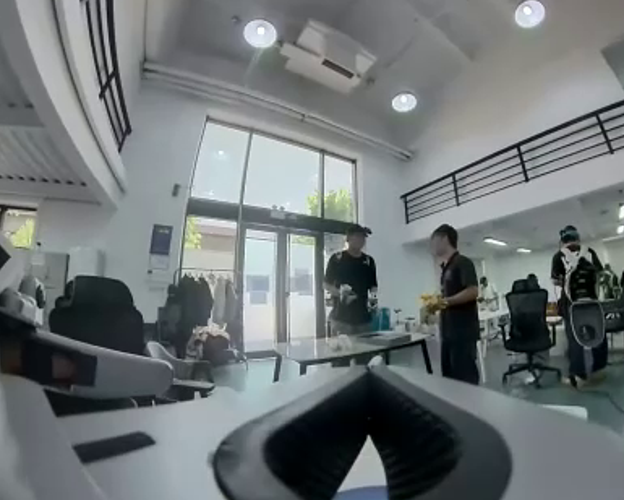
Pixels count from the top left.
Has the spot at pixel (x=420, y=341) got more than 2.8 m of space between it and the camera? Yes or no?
no
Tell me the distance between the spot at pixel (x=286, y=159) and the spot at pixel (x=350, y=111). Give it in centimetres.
Around 202.1 cm.
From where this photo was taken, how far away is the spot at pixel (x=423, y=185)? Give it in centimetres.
Roughly 511.9 cm from the viewpoint.
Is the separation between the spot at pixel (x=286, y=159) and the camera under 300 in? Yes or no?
yes
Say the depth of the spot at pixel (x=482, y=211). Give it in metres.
About 3.695 m.
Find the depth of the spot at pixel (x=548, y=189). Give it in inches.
Roughly 101.6 in from the viewpoint.
